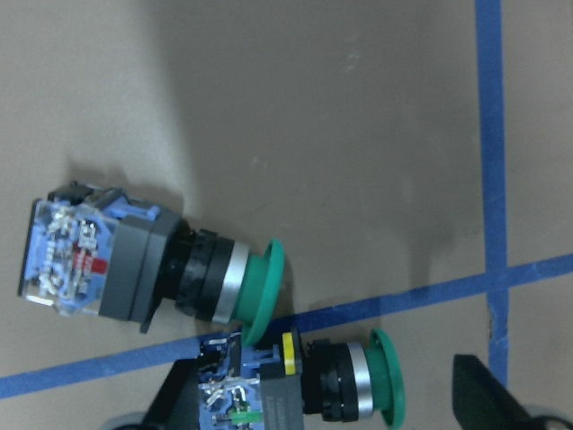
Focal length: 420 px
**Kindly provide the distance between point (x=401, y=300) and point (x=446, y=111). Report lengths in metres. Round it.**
0.08 metres

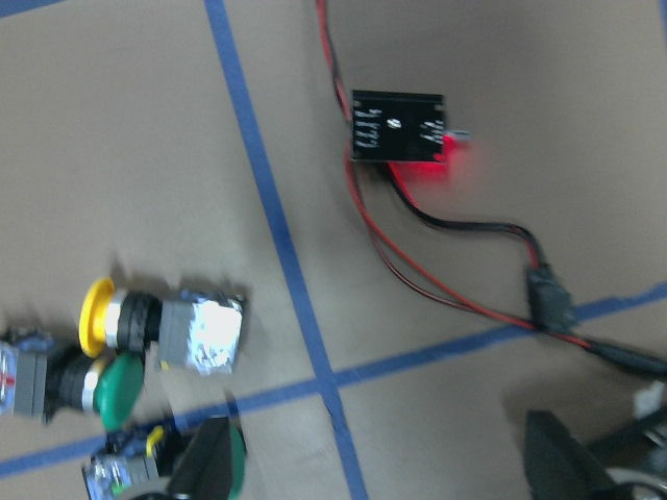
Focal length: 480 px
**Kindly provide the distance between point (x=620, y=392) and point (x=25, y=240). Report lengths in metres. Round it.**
0.35 metres

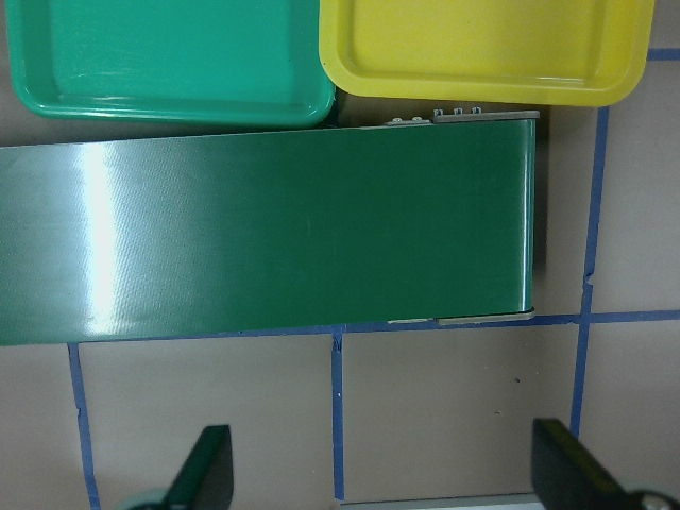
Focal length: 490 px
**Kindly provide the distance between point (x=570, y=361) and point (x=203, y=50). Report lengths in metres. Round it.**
0.44 metres

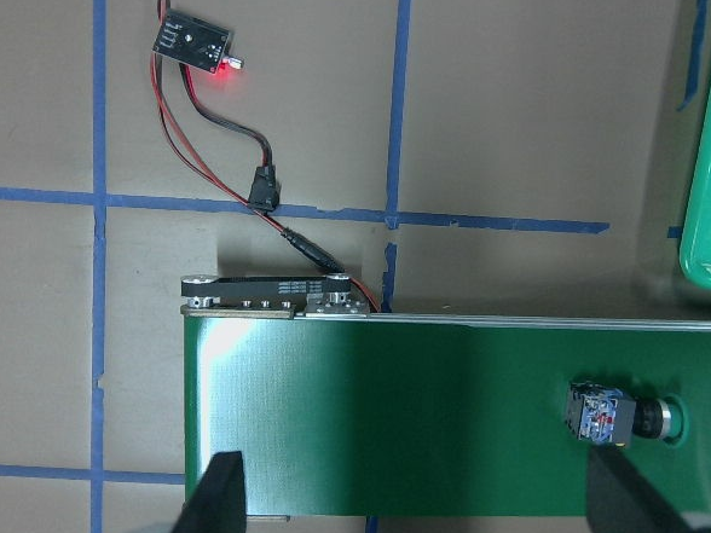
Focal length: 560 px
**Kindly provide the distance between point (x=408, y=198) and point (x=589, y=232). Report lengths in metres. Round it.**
0.16 metres

